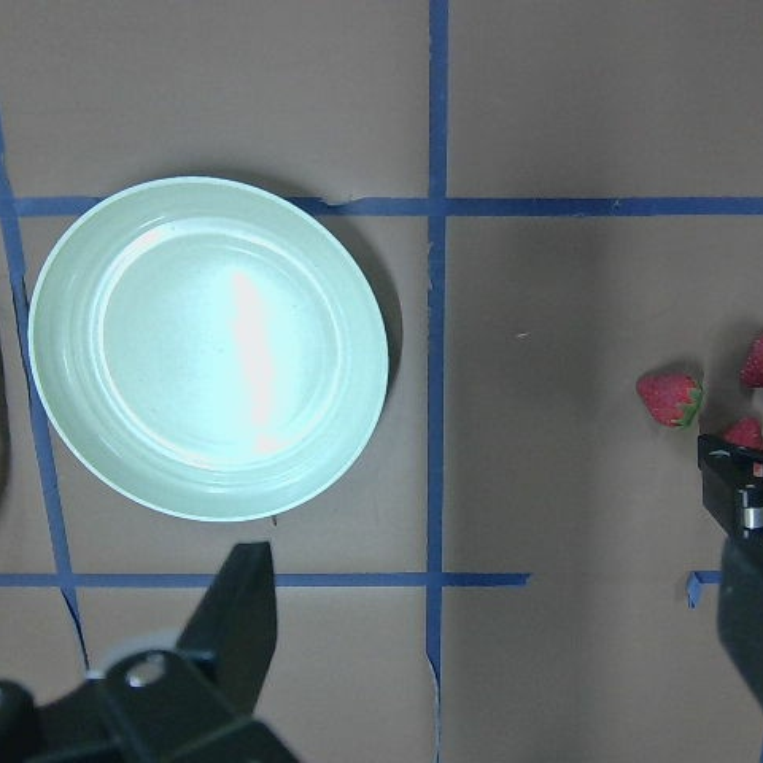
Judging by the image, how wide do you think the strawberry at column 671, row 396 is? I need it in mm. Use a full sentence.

The estimated width of the strawberry at column 671, row 396 is 32 millimetres.

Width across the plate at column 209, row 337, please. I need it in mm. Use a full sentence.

The real-world width of the plate at column 209, row 337 is close to 198 millimetres.

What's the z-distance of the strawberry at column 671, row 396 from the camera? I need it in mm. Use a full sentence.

The estimated depth of the strawberry at column 671, row 396 from the camera is 421 millimetres.

